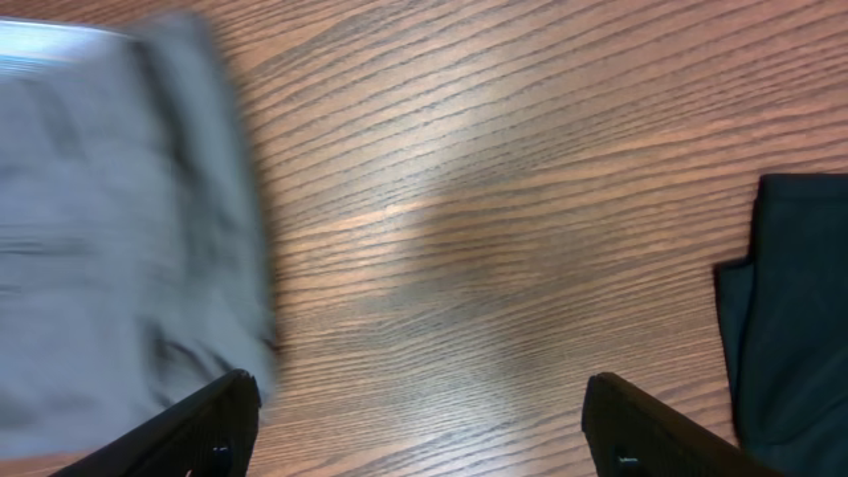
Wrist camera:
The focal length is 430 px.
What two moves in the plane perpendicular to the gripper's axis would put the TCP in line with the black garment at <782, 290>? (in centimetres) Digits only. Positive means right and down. 22.1, 6.7
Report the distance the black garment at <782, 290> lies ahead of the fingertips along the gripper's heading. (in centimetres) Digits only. 15.3
